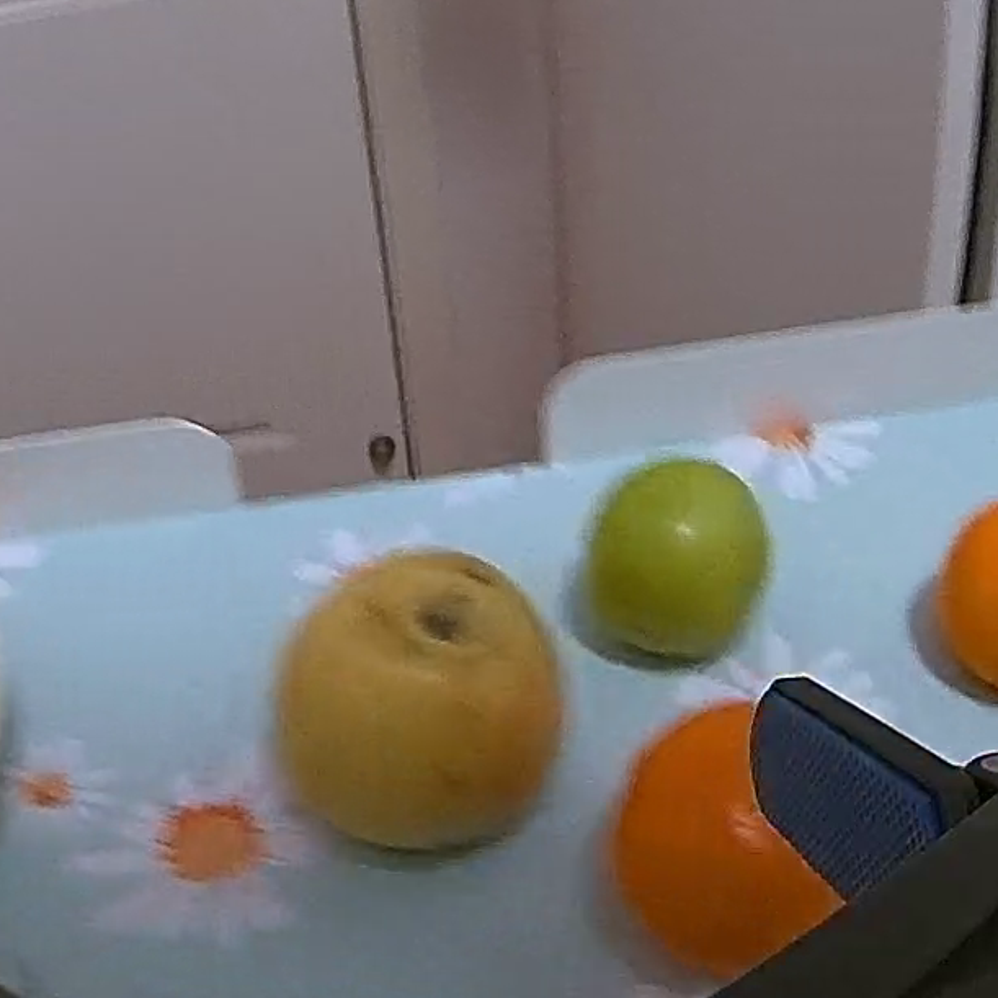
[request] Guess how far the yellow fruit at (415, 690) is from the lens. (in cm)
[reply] Looks like 26 cm.
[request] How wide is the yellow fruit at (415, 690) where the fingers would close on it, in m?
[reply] Probably around 0.07 m.
